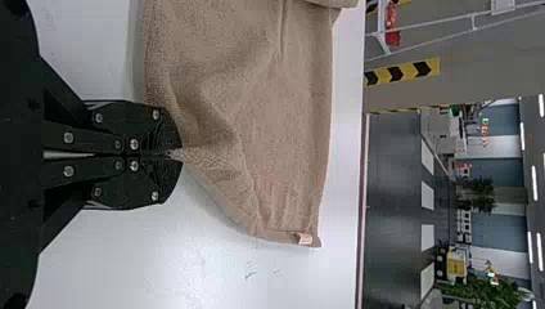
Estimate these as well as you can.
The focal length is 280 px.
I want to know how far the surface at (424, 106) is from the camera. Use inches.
About 103.4in.

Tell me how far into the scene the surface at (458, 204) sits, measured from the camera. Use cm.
About 1289.8cm.

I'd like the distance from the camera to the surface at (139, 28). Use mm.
About 222mm.

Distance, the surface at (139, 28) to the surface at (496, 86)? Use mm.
About 2671mm.

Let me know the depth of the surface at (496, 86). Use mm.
About 2139mm.

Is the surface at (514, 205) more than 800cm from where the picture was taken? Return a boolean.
True

